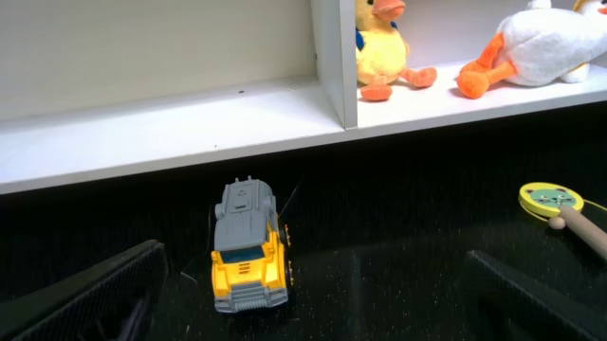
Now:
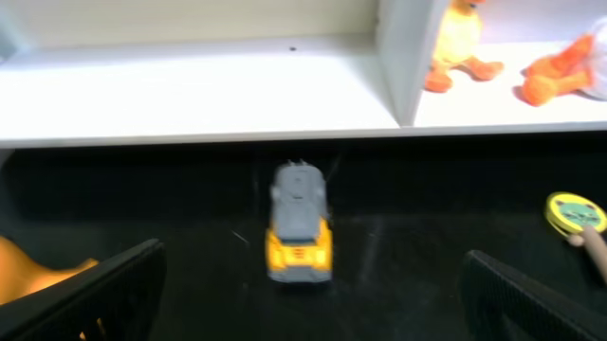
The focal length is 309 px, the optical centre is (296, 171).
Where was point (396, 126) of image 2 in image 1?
[341, 130]
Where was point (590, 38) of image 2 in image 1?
[501, 34]
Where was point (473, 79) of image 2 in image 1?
[412, 89]
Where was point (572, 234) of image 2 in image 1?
[551, 218]
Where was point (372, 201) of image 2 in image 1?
[335, 220]
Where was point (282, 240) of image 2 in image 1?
[222, 254]
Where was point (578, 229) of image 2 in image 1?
[555, 211]
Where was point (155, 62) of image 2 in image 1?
[107, 118]
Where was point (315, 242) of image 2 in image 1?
[262, 253]
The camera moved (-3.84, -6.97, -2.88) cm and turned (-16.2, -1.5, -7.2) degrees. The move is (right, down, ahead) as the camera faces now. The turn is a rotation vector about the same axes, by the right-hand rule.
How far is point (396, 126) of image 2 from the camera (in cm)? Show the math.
Match in image 1: (341, 130)
Lens distortion: small
Corrected for the turn = (341, 130) rotated by (16.2, 1.5, 7.2) degrees = (364, 42)
Shift in y = 42 - 126 = -84 px
Pixels from centre = 42 - 171 = -129 px
Depth = (focal length × move down - pixels from centre × move ahead) / shift = (309 × (-6.97) - (-129) × (-2.88)) / (-84) = (-2153.73 - 371.52) / (-84) = -2525.25 / (-84) = 30.1 cm
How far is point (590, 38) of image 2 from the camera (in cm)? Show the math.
Match in image 1: (501, 34)
Lens distortion: small
Corrected for the turn = (501, 34) rotated by (16.2, 1.5, 7.2) degrees = (577, -58)
Shift in y = -58 - 38 = -96 px
Pixels from centre = -58 - 171 = -229 px
Depth = (focal length × move down - pixels from centre × move ahead) / shift = (309 × (-6.97) - (-229) × (-2.88)) / (-96) = (-2153.73 - 659.52) / (-96) = -2813.25 / (-96) = 29.3 cm
